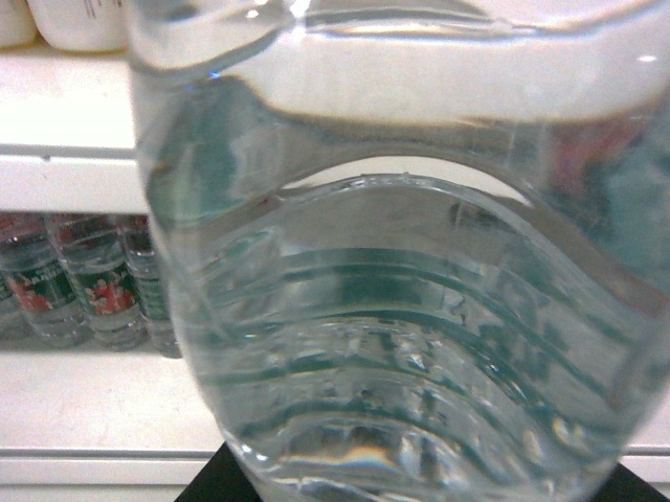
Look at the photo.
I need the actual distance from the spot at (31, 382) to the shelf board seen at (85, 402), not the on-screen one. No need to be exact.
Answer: Approx. 0.07 m
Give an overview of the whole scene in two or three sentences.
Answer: A large transparent, ridged object that looks like a water bottle dominates the view, with dark gripper parts visible at the bottom edge. Behind it on the left, clear bottles with green and red labels stand on a white shelf. Parts of white containers can be seen on the shelf above, in the top left corner.
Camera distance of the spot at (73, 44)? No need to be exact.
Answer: Approx. 0.32 m
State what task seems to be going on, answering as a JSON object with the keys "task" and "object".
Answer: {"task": "handling a bottle at a store-like shelf, probably picking it up or placing it", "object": "clear water bottle"}
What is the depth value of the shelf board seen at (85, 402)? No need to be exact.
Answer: Approx. 0.41 m
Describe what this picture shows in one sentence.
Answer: A clear object, apparently a bottle of water, fills most of the view very close to the camera, with white shelves holding more bottles behind it.
